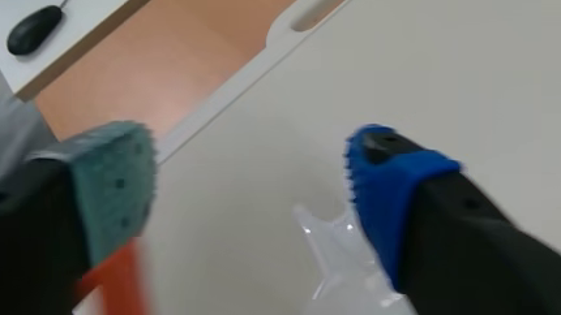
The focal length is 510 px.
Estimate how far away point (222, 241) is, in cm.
28.8
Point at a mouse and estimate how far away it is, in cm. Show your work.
Location: (31, 31)
Edge pixels: (11, 52), (57, 6)
Apparent size = sqrt((57 - 11)^2 + (52 - 6)^2) = 65 px
Actual size: about 10.6 cm
Depth = focal length * actual size / apparent size = 510 * 10.6 / 65 = 83.2 cm
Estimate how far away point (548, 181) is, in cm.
25.0
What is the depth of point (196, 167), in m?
0.319
